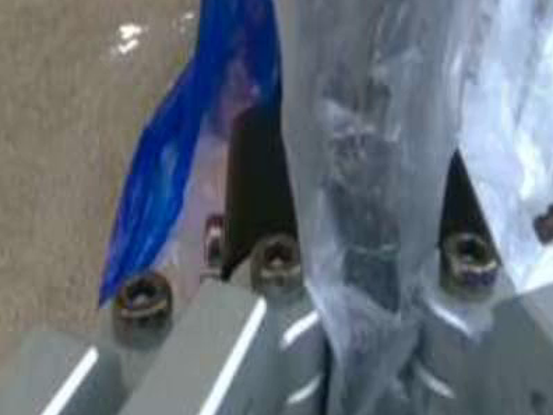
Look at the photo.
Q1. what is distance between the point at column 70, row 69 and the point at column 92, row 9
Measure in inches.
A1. 1.2 in

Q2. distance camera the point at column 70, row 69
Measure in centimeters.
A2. 40.6 cm

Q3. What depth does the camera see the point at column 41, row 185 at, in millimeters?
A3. 401 mm

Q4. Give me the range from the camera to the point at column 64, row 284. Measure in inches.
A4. 16.0 in

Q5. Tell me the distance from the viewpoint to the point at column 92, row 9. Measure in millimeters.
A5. 409 mm

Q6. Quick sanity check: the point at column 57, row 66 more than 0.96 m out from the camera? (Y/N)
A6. N

